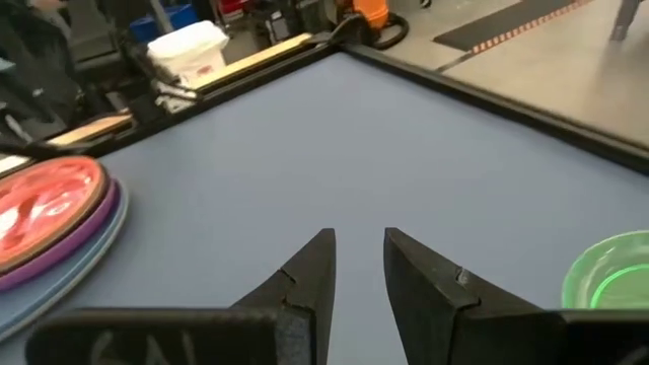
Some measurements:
[request] How far do I need to slide sideways to line up with the purple plate near (44, 262)?
[reply] Just about 286mm left.
[request] Homework: given the wrist camera view, must the robot's hand move up or down to point directly at the purple plate near (44, 262)?
[reply] Down, toward the purple plate near (44, 262).
[request] the 3d offset from hand to the small translucent green plate near (606, 278) in hand frame
[reply] It needs 176mm right, 79mm down and 84mm forward.
